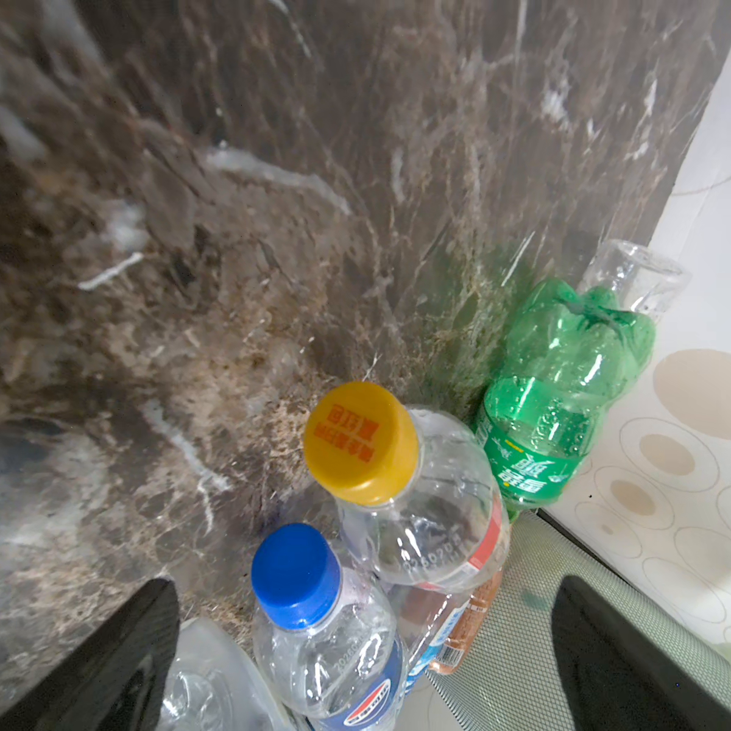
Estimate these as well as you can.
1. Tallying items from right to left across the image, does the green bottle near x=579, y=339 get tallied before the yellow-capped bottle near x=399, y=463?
yes
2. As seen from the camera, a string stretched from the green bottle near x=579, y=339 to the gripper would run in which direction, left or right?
left
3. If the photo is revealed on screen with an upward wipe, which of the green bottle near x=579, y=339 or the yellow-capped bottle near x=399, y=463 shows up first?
the yellow-capped bottle
